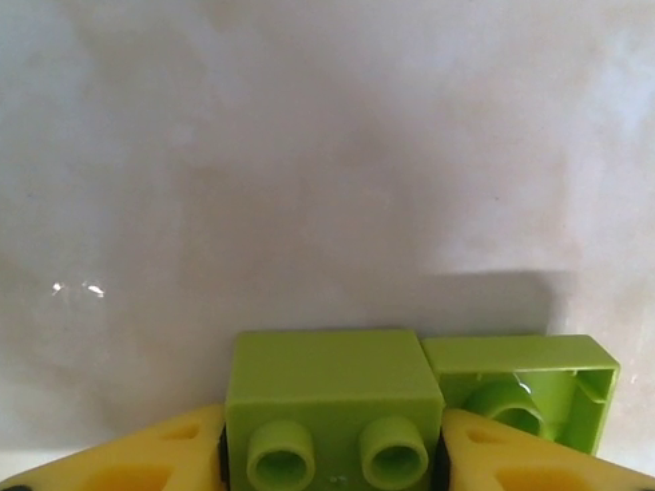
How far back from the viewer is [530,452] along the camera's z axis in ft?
0.240

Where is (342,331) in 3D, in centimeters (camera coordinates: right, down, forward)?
(0.3, 1.5, 9.4)

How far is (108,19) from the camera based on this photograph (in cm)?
7.1

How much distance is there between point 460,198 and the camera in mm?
88

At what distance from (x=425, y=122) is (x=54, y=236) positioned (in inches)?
2.37

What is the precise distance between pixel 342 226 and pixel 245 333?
2.5cm

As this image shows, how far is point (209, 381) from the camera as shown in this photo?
9.4cm

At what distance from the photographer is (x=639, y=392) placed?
4.35 inches

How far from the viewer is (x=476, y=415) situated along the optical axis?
0.087 m

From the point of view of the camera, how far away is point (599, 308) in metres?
0.101

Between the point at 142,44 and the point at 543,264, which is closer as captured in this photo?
the point at 142,44

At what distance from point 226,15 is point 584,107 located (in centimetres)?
5.8

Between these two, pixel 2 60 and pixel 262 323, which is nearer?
pixel 2 60

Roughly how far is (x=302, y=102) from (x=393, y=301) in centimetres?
3.8

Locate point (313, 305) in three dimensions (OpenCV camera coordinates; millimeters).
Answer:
(-2, 10, 91)

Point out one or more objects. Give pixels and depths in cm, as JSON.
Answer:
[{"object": "light green lego", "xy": [332, 387], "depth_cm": 7.8}]

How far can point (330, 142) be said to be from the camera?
3.20 inches
